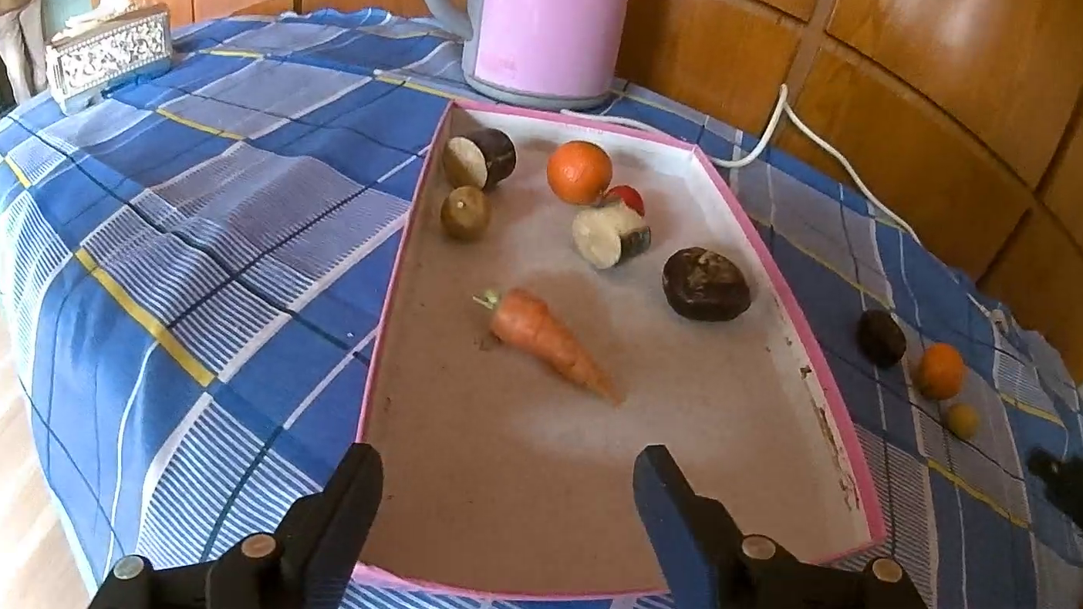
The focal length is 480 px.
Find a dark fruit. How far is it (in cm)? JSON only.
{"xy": [704, 287], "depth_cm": 21.6}
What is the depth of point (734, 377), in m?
0.208
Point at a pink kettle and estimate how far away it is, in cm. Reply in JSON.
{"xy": [541, 22], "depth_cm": 33.8}
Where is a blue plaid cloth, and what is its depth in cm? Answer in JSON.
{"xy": [190, 245], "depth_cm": 21.1}
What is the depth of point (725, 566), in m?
0.068
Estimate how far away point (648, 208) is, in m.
0.298
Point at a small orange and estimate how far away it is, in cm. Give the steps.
Pixel: (580, 169)
Edges: (547, 173), (612, 173)
Size in the image = 612 - 547 = 65 px
Physical size ~ 3.8 cm
Depth = focal length * physical size / size in the image = 480 * 3.8 / 65 = 28.1 cm
